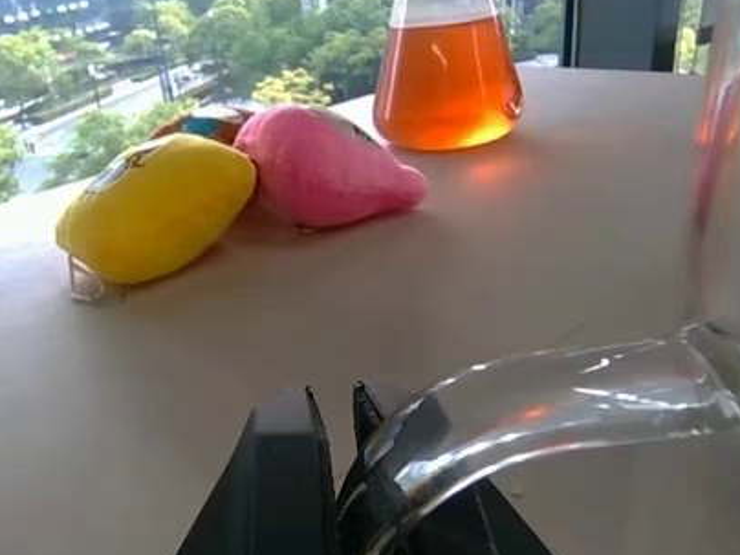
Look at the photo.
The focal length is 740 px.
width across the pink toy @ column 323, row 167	5.7 centimetres
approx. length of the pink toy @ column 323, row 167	8.4 centimetres
